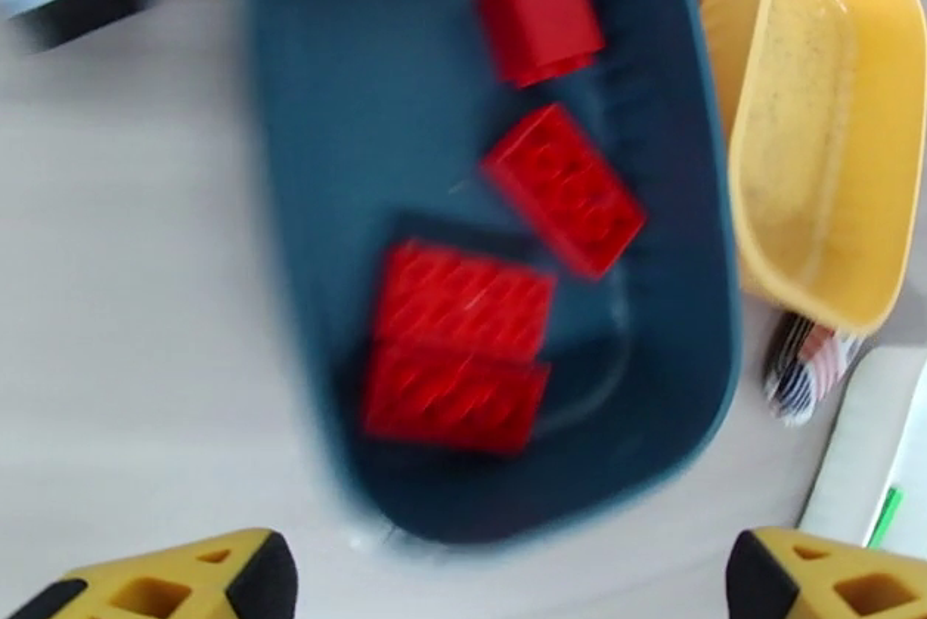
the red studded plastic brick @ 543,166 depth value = 23.8 cm.
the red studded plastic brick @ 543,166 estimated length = 6.7 cm.
